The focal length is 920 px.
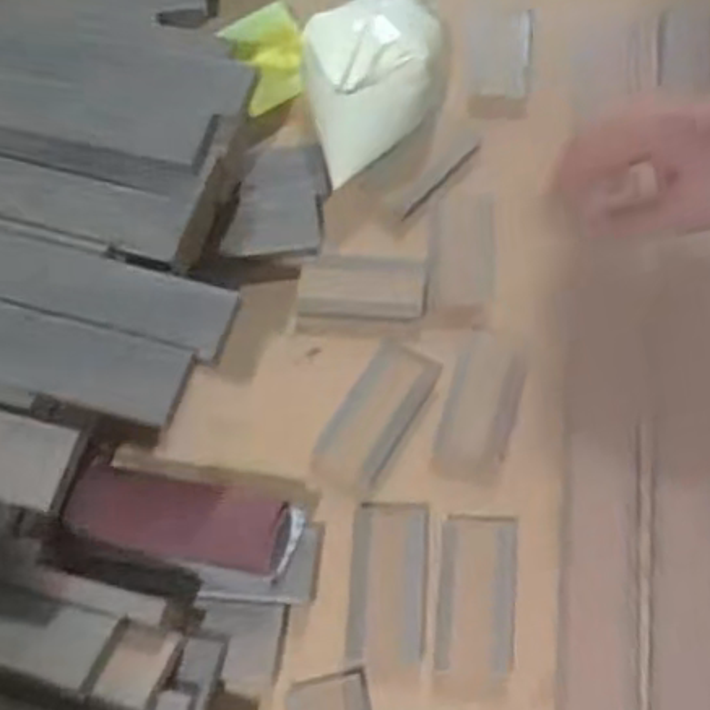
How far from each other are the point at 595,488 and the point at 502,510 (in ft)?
0.182

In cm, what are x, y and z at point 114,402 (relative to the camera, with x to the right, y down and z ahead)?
(-11.9, 2.3, 47.9)

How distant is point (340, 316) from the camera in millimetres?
578

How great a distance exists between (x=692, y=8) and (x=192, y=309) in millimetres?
413

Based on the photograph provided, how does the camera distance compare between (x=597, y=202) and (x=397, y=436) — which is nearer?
(x=597, y=202)

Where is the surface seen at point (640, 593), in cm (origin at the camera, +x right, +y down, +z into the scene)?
(15.8, 13.2, 49.7)

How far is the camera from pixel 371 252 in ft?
1.947

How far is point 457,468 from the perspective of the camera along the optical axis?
52.7 cm

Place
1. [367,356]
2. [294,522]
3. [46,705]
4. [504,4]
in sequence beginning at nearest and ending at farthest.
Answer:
[46,705], [294,522], [367,356], [504,4]

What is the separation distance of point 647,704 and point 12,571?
33.3 centimetres

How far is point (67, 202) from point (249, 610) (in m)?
0.253

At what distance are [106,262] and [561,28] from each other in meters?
0.358

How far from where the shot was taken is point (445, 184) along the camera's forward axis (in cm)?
60.3

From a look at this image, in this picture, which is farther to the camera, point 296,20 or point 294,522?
point 296,20

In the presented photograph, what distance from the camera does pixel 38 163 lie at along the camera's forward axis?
1.857ft

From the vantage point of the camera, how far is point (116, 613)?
472 millimetres

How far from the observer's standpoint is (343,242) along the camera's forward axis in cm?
59.8

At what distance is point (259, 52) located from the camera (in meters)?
0.669

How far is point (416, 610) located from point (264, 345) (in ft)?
0.607

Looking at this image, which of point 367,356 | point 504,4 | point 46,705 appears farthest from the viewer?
point 504,4

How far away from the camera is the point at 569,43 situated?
638 millimetres

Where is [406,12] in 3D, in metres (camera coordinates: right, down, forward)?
(0.037, -0.234, 0.622)

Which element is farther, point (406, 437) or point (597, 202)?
point (406, 437)
